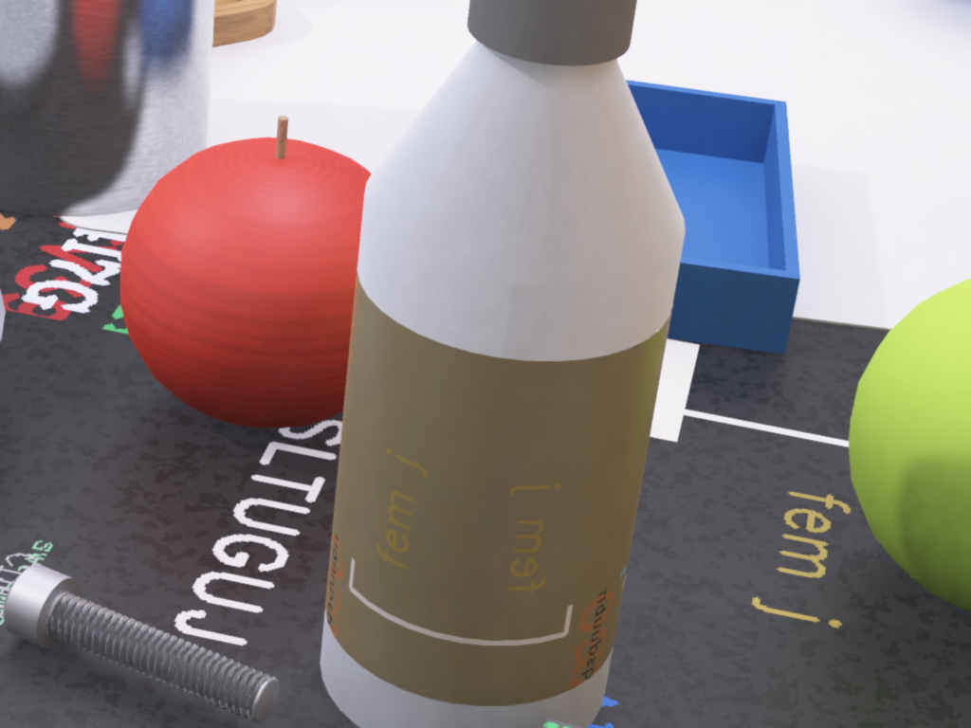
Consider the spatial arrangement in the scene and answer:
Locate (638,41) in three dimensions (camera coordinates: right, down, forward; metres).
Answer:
(0.054, -0.114, 0.810)

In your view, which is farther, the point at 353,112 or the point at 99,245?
the point at 353,112

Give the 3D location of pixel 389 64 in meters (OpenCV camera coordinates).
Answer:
(-0.032, -0.100, 0.767)

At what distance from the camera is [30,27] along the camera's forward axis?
618 mm

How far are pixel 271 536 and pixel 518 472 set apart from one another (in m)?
0.113

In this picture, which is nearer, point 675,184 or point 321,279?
point 321,279

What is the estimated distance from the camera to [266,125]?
0.715 meters

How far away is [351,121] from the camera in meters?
0.724

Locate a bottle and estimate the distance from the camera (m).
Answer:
(501, 383), 0.419 m

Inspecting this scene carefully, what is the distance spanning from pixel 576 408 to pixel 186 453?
15.5cm

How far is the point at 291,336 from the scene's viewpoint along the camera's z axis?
52.6cm

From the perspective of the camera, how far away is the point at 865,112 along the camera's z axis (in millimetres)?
777

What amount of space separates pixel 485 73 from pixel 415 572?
99 mm

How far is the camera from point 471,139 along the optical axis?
0.411 m

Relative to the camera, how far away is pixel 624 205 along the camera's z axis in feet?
1.360

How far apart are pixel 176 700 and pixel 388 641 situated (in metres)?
0.049

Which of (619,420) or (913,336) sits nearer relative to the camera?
(619,420)

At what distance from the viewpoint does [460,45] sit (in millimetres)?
788
